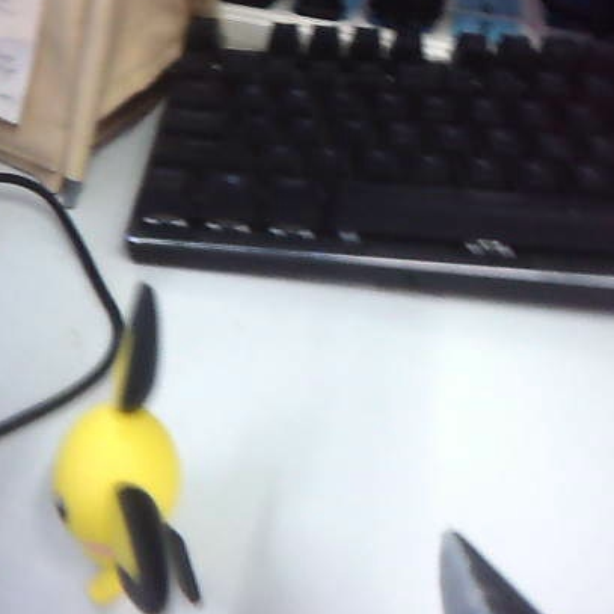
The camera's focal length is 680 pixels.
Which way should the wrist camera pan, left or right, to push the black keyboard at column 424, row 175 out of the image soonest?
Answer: left
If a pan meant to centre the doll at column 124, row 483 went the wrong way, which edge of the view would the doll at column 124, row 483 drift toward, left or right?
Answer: left
